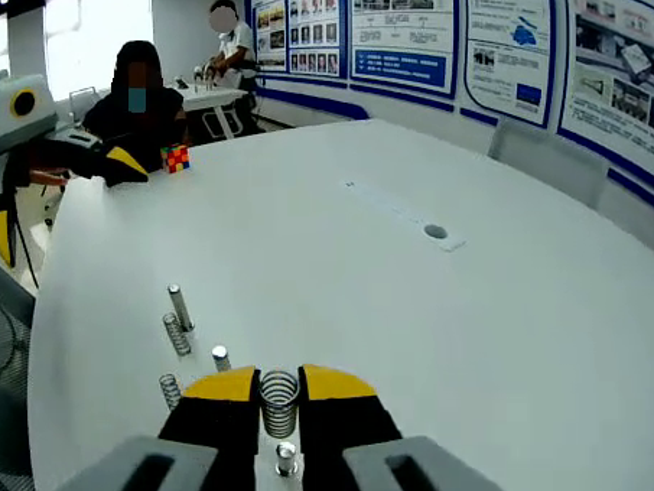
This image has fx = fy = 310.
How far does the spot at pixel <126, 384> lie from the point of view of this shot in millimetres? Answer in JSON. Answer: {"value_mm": 217}
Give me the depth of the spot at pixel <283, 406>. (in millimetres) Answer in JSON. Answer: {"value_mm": 104}
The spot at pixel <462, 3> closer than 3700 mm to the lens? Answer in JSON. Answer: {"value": true}
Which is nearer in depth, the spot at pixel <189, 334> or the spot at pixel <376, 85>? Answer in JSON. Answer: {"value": "spot at pixel <189, 334>"}
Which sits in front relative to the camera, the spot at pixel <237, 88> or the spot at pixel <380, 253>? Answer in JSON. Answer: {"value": "spot at pixel <380, 253>"}
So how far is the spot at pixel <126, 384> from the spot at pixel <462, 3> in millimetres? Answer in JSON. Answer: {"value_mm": 2503}
